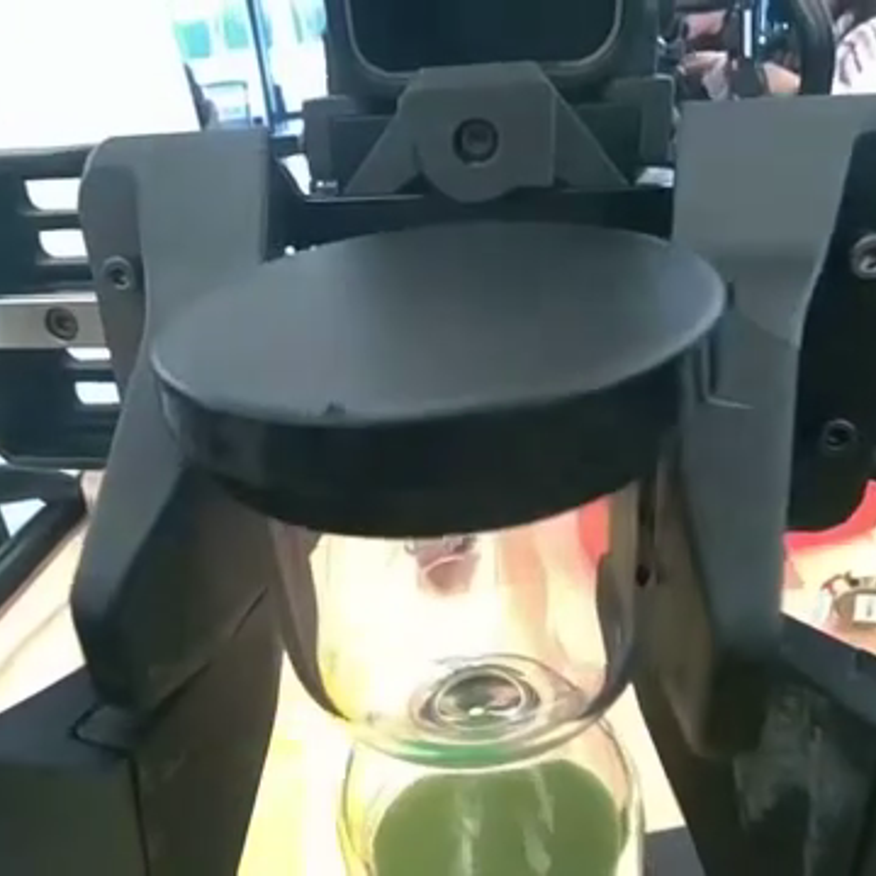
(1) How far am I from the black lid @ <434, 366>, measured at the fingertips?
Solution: 2.1 in
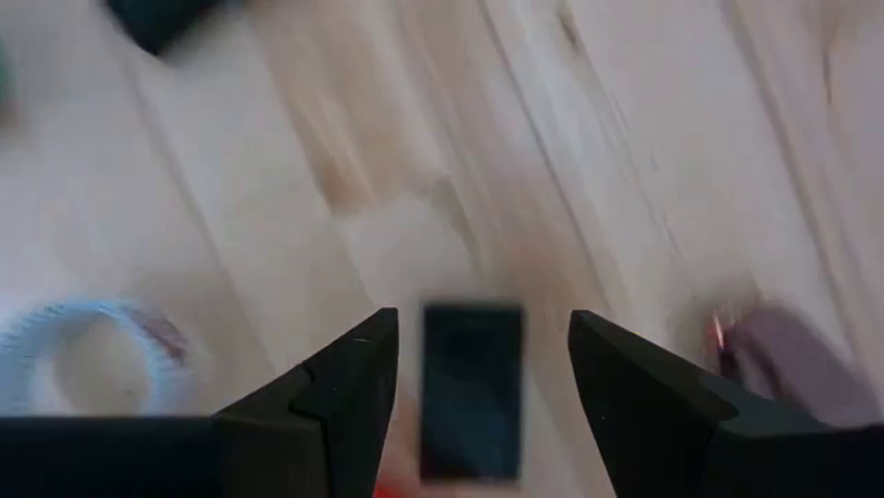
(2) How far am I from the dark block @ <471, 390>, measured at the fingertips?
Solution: 1.9 in
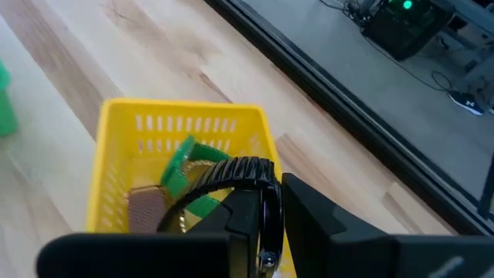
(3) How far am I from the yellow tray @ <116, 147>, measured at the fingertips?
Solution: 4.5 in
